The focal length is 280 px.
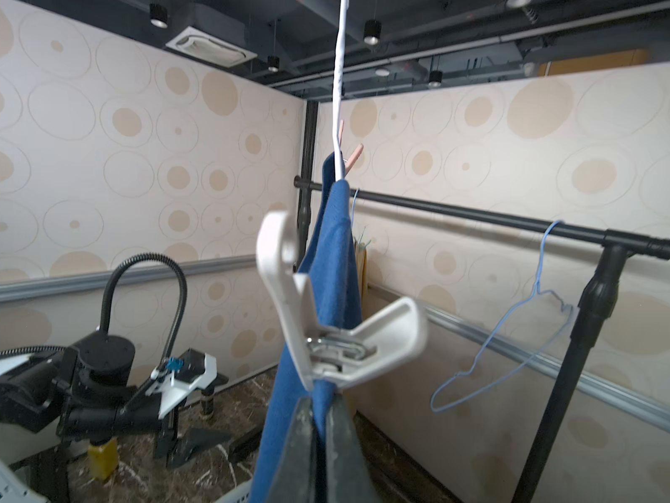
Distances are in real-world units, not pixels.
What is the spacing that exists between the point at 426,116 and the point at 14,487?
1.054m

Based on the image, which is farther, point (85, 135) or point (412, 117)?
point (412, 117)

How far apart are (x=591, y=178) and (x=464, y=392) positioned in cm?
52.3

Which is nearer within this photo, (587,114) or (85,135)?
(587,114)

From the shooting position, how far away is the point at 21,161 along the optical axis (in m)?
0.524

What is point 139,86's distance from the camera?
2.066ft

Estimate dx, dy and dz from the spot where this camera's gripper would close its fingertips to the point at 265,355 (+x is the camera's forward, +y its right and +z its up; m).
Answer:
(1.043, -0.284, -0.346)

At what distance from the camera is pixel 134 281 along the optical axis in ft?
2.322

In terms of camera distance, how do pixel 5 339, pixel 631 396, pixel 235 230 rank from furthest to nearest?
pixel 235 230, pixel 5 339, pixel 631 396

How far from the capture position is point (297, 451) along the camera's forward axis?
0.068 m

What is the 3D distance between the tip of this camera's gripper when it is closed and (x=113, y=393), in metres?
0.371

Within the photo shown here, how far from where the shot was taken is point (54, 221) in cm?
57.9

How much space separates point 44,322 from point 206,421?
1.569ft

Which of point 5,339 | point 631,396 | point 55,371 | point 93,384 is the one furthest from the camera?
point 5,339

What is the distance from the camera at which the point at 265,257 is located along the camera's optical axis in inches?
2.41

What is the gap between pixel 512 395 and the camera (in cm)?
66.7

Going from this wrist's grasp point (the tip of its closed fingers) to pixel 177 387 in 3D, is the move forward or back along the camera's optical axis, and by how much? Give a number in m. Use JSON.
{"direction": "forward", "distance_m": 0.270}

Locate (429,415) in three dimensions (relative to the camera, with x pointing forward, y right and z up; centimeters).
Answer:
(81.8, 26.5, -43.5)

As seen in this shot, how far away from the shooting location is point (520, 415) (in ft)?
2.163

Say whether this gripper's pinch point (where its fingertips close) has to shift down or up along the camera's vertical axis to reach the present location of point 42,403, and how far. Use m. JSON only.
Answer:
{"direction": "down", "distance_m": 0.120}

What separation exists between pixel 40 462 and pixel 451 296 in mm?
1077

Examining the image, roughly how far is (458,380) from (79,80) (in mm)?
1085

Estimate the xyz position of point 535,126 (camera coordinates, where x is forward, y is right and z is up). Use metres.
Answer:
(0.577, 0.397, 0.232)

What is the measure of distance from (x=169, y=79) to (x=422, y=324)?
842 mm

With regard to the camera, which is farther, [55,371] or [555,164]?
[555,164]

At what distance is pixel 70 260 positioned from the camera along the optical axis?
2.020 feet

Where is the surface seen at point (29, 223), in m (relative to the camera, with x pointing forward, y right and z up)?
(0.553, -0.640, 0.055)
